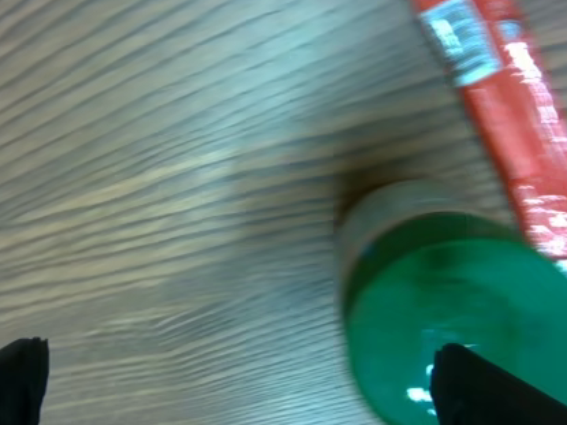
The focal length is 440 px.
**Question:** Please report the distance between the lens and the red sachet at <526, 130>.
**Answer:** 7.0 inches

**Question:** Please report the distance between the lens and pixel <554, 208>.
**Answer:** 7.2 inches

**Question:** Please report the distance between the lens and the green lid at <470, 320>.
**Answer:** 4.3 inches

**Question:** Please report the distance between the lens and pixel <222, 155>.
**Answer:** 7.9 inches

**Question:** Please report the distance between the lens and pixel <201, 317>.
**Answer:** 8.7 inches

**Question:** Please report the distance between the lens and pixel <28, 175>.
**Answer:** 8.3 inches

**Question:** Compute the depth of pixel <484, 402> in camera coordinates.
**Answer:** 3.1 inches

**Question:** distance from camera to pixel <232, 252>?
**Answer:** 8.3 inches

